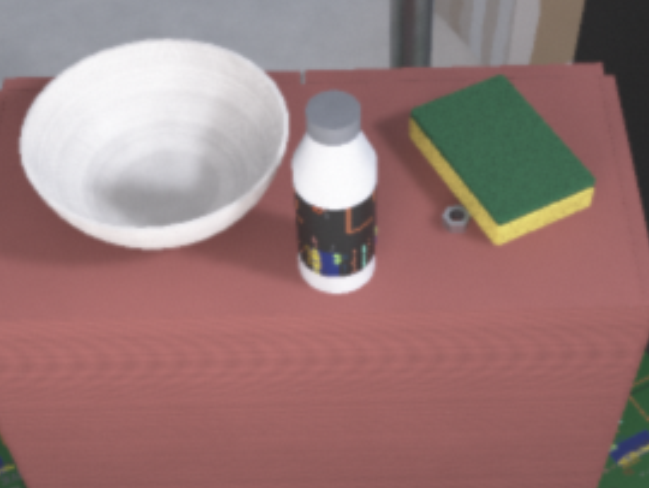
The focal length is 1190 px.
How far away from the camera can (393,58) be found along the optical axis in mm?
1224

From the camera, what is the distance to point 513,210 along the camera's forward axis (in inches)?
29.54

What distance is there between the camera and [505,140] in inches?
31.06

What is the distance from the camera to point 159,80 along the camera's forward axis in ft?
2.696

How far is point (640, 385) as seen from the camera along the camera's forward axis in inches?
52.65

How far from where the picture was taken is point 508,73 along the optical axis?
866mm

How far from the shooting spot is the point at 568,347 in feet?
2.510
